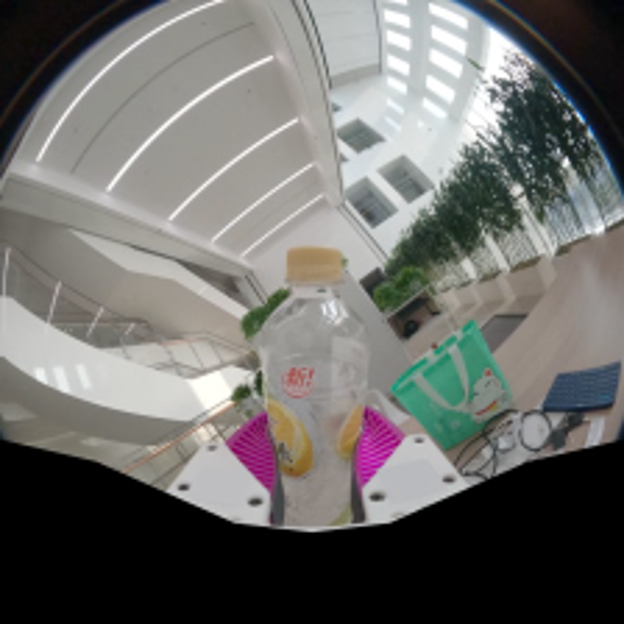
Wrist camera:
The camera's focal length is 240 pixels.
Query: Could you estimate how far the surface at [160, 302] is from the camera?
Result: 5.47 m
Query: Who is nearer to the camera, the surface at [171, 405] or the surface at [291, 157]?
Result: the surface at [171, 405]
Query: If I'm looking through this camera, how far away is the surface at [486, 188]?
Result: 1.89 m
Query: Depth-wise, the surface at [243, 268] or the surface at [402, 302]: which comes first?
Result: the surface at [402, 302]
Query: What's the camera depth reading for the surface at [344, 218]?
Result: 8.22 m
